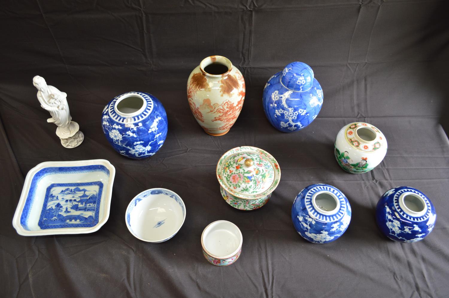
**Question:** With the gripper opened to 30 mm, will the white porcelain figurine at x=59, y=113 fit between the fingers?
**Answer:** no

**Question:** For my lab report, what is the width of the blue and white square dish at x=65, y=198? Use mm. Roughly is fine.
**Answer:** 253

